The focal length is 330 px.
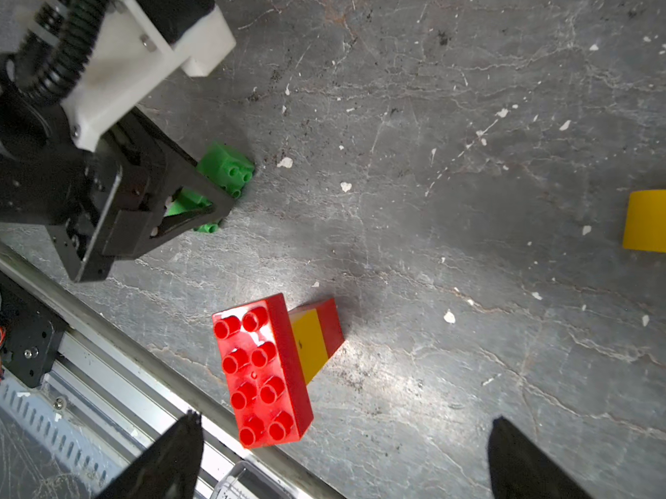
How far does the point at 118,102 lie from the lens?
0.15m

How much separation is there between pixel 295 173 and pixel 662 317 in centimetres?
25.1

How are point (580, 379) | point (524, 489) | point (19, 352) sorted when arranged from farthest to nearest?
1. point (19, 352)
2. point (580, 379)
3. point (524, 489)

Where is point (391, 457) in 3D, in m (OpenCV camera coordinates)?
(0.042, 0.140, 0.238)

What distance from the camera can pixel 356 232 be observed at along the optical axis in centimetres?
24.2

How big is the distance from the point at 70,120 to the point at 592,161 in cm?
28.0

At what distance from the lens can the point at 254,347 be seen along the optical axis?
161 mm

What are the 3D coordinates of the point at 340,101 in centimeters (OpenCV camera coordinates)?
(0.6, -10.2, 24.2)

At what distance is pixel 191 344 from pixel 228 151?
15.4 cm

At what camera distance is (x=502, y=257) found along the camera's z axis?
212 millimetres

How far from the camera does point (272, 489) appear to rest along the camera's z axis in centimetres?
26.3

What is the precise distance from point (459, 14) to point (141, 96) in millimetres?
200

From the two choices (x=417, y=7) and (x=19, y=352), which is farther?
(x=19, y=352)

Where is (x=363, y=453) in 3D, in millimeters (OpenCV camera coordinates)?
(22, 140, 245)

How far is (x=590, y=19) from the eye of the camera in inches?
7.60

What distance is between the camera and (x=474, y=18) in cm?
21.3

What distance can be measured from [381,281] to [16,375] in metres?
0.37

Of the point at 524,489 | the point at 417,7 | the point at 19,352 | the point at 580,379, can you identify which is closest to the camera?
the point at 524,489

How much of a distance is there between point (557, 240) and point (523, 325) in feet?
0.18

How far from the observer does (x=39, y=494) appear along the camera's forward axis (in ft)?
1.14

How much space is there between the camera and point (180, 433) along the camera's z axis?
0.285 ft

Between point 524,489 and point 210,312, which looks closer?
point 524,489

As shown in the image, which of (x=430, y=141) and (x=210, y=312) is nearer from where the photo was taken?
(x=430, y=141)
